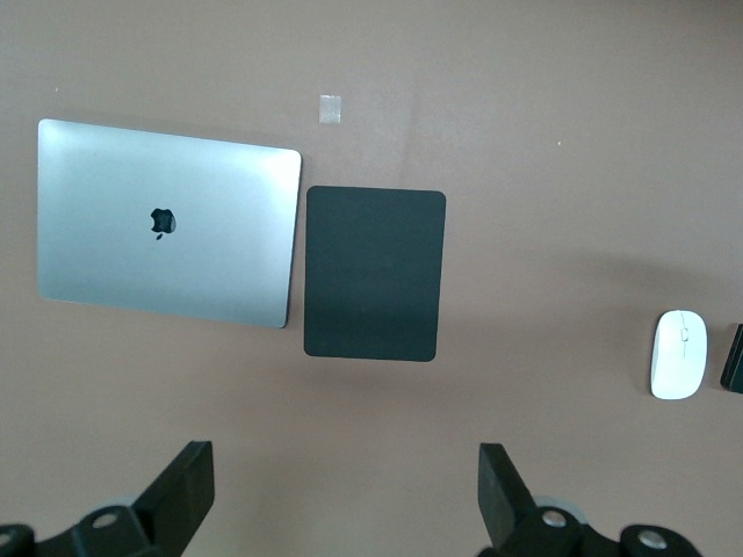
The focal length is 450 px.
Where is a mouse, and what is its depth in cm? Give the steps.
Location: (679, 351)
Edge pixels: (676, 398), (682, 310)
Span in pixels = √((682 − 676)² + (398 − 310)²) = 88 px
True span ≈ 11.0 cm
Distance = focal length × true span ÷ span in pixels = 450 × 11.0 ÷ 88 = 56.2 cm
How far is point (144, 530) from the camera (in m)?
0.111
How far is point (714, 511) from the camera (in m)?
0.583
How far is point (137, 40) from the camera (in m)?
0.505
